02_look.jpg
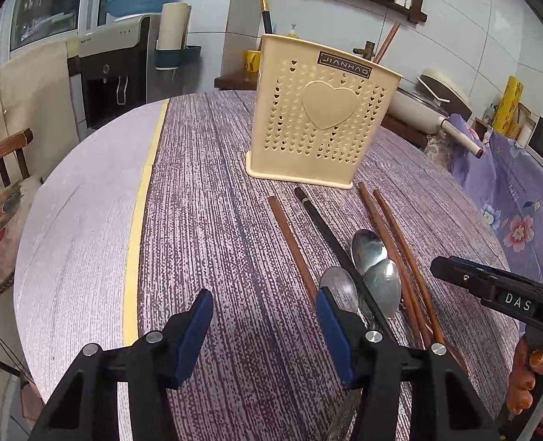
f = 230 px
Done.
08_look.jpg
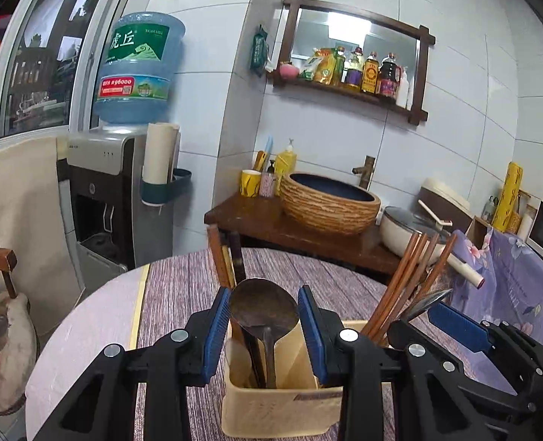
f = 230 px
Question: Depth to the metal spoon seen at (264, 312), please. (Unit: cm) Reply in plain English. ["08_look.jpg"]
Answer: Maybe 11.5 centimeters.

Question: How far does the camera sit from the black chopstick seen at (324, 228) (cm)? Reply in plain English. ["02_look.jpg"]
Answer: I'd say 20.9 centimeters.

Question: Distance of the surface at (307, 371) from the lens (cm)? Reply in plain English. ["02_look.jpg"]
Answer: Close to 12.0 centimeters.

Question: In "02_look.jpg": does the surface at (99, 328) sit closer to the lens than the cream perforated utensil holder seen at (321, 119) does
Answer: Yes.

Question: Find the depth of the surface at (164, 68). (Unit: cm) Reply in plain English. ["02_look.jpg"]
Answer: Somewhere near 54.6 centimeters.

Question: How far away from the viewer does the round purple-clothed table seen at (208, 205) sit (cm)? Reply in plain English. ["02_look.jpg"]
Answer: Close to 20.9 centimeters.

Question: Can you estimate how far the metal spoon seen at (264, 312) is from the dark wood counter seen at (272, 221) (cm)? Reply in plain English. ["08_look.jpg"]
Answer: That's roughly 67.5 centimeters.

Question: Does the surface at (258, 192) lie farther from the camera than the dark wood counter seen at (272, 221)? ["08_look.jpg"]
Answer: Yes.

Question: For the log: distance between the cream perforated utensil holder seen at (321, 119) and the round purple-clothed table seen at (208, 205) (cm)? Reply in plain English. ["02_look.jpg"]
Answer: Best guess: 13.8 centimeters.

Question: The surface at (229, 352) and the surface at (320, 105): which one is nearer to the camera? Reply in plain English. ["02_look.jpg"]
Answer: The surface at (229, 352).

